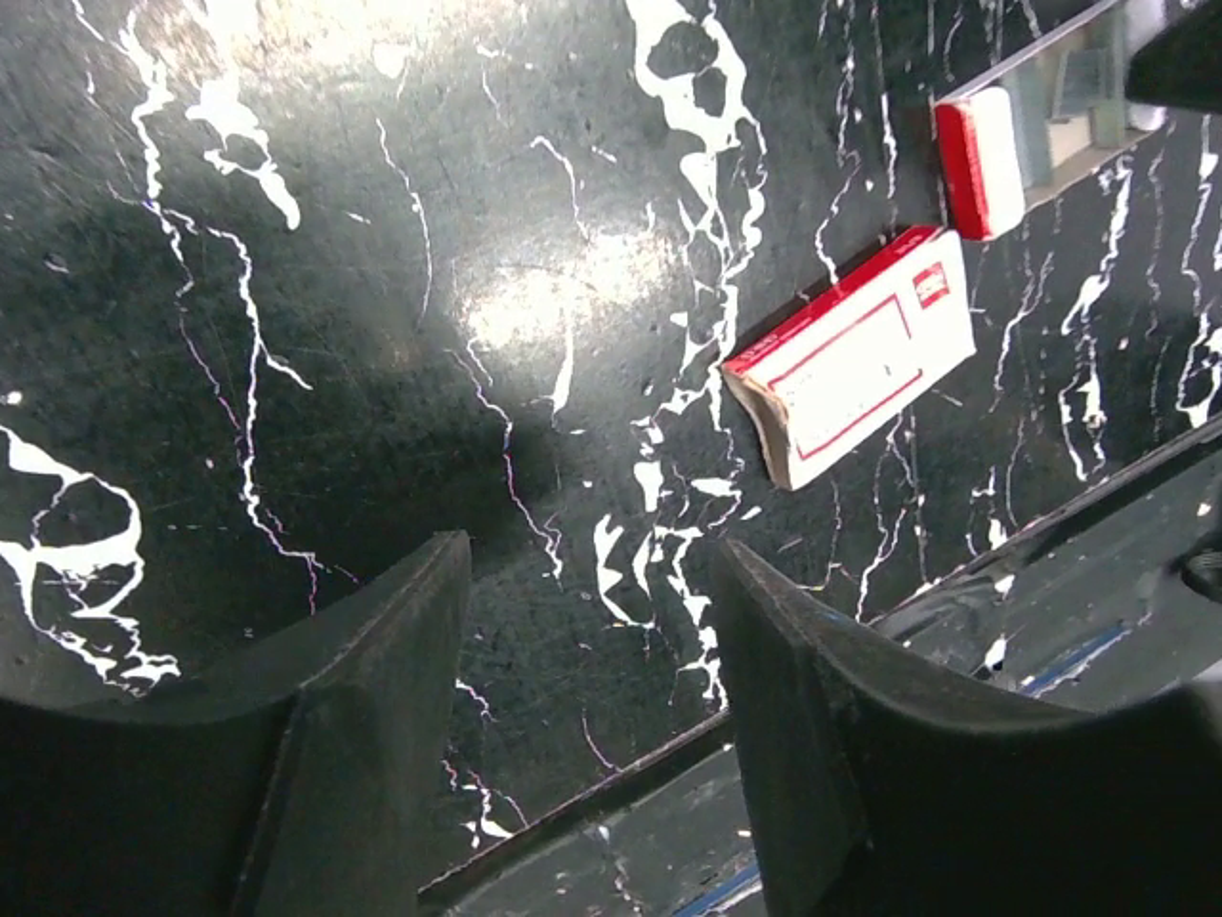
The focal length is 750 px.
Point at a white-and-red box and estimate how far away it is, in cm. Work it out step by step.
Location: (871, 342)
Endpoints: (757, 429), (963, 279)
Size in the image = √((963 − 757)² + (429 − 279)²) = 255 px
Physical size ≈ 6.7 cm
Distance from the camera = focal length × physical size ÷ size in the image = 750 × 6.7 ÷ 255 = 19.7 cm
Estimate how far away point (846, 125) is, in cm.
18.2
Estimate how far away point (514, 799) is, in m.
0.214
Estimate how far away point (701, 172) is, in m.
0.171
